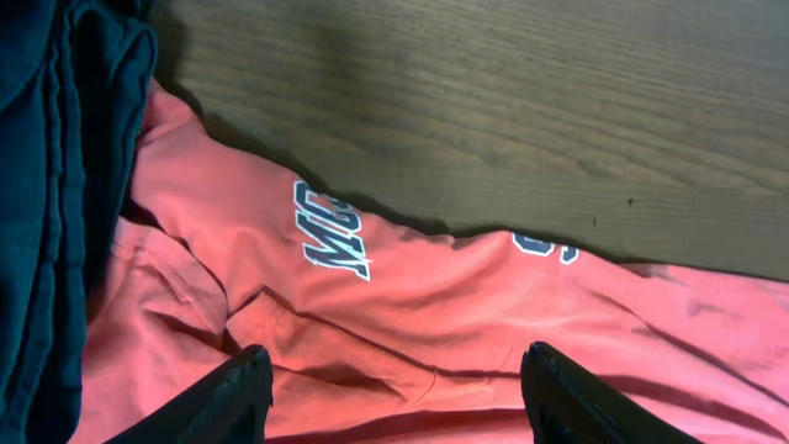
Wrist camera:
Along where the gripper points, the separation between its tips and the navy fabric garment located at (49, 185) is 7.8 centimeters.
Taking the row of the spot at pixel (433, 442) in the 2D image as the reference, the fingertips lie above it.
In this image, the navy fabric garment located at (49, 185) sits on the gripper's left.
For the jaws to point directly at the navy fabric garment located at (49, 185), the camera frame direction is up.
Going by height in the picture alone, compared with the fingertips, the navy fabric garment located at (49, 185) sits higher.
